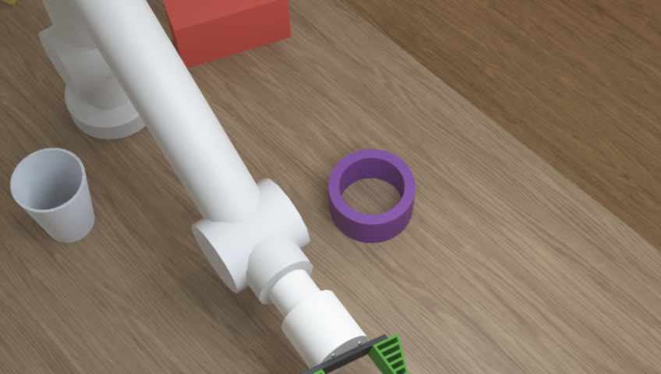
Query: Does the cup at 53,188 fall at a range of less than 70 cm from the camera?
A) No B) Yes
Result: A
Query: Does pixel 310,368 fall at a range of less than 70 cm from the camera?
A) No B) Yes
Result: A
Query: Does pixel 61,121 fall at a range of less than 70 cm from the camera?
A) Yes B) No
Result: B
